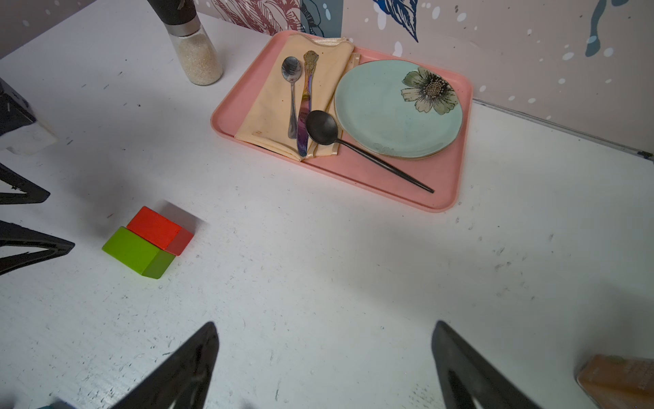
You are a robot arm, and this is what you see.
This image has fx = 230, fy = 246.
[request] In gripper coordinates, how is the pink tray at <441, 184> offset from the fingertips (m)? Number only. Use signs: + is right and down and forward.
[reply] 0.161, 0.036, 0.238
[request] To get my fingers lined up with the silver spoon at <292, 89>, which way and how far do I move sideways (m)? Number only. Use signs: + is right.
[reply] -0.061
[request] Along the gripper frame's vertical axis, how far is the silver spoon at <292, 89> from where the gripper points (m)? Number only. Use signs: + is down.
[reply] -0.074
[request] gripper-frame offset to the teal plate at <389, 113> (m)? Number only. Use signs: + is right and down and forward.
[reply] 0.099, -0.043, 0.329
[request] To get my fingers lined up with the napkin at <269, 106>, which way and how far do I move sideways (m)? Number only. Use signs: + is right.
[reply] -0.093
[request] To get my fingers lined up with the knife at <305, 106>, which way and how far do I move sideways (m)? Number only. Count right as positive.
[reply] -0.036
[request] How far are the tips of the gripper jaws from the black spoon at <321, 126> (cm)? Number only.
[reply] 29.6
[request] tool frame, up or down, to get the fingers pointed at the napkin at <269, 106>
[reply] up
